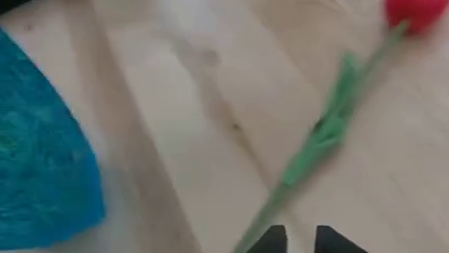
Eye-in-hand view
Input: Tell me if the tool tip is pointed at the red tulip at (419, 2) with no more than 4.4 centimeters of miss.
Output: no
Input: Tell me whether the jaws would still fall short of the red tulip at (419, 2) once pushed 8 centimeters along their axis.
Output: yes
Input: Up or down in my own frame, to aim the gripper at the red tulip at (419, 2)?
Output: up
